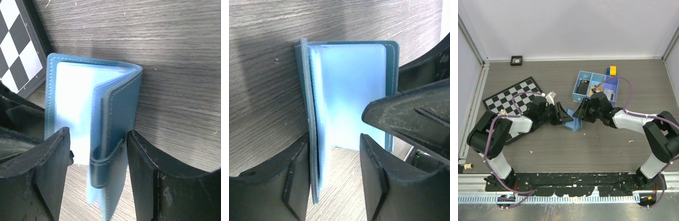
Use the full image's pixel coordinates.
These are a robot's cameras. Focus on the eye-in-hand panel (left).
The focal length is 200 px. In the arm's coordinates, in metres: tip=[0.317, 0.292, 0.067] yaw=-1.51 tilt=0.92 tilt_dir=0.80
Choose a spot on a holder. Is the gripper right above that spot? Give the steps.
Holder: pixel (120, 115)
Going straight down, the gripper lands at: (135, 118)
Error right in the image ≈ 0.016 m (measured parallel to the ground, though from here the point appears left of the landing spot)
Error up in the image ≈ 0.017 m
Image right, in the arm's axes = (cos(yaw), sin(yaw)) = (cos(-1.51), sin(-1.51)) = (0.061, -0.998)
Image up, in the arm's axes = (-sin(yaw), cos(yaw)) = (0.998, 0.061)
Move = error right × image right + error up × image up = 0.016 × (0.061, -0.998) + 0.017 × (0.998, 0.061) = (0.018, -0.015) m
Goal = tip + move = (0.317, 0.292) + (0.018, -0.015) = (0.335, 0.277) m
Distance to move = √(0.018² + (-0.015)²) = 0.023 m
Lined up (within 0.02 m)? 0.023 ≥ 0.02, so no
